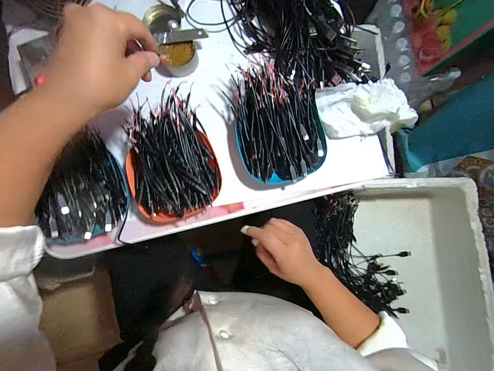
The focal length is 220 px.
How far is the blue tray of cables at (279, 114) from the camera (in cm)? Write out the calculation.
Edges: (271, 60), (271, 185)
Physical size ≈ 20.1 cm
Size in pixels = 185 − 60 = 125 px
Distance from the camera = focal length × physical size / size in pixels = 220 × 20.1 / 125 = 35.4 cm
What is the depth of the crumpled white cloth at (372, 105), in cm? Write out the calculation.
Edges: (318, 114), (407, 101)
Physical size ≈ 14.7 cm
Size in pixels = √((407 − 318)² + (114 − 101)²) = 90 px
Distance from the camera = focal length × physical size / size in pixels = 220 × 14.7 / 90 = 35.9 cm
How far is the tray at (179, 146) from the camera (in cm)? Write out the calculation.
Edges: (165, 85), (164, 223)
Physical size ≈ 21.8 cm
Size in pixels = √((165 − 164)² + (223 − 85)²) = 138 px
Distance from the camera = focal length × physical size / size in pixels = 220 × 21.8 / 138 = 34.8 cm
